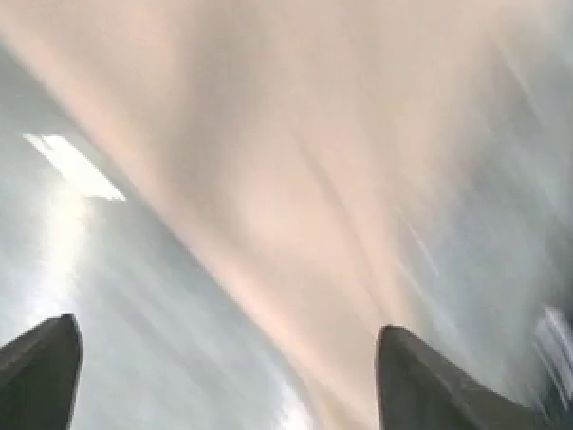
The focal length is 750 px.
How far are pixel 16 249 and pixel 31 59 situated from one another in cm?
7.3

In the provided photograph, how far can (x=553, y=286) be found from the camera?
12.42 inches

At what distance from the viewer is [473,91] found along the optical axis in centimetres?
29.9

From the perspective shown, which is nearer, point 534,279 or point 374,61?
point 374,61

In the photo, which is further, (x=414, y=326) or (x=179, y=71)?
(x=414, y=326)

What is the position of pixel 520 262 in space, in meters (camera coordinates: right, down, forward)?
(0.097, 0.020, 0.312)

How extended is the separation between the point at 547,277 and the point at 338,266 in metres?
0.089

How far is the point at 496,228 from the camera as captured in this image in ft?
1.013

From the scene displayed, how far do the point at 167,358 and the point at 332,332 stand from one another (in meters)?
0.069

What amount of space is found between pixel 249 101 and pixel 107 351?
11.6 cm

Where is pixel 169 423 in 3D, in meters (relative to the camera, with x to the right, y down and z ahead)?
(-0.049, 0.088, 0.306)

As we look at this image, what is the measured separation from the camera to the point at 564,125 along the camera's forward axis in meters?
0.305

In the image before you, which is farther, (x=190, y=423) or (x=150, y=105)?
(x=190, y=423)

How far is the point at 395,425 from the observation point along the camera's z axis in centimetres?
13.8

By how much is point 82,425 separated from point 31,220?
8.8 cm

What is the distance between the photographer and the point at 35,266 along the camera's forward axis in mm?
290

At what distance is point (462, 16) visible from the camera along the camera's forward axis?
0.294m

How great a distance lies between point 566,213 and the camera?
12.24 inches

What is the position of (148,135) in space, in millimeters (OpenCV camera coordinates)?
(-53, -31, 287)

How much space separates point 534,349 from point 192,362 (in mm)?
146

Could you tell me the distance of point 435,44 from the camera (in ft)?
0.965
